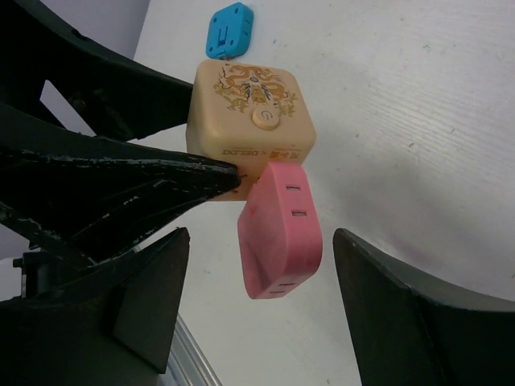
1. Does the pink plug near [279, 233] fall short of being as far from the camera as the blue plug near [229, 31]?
yes
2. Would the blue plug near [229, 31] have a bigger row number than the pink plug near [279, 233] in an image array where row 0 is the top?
no
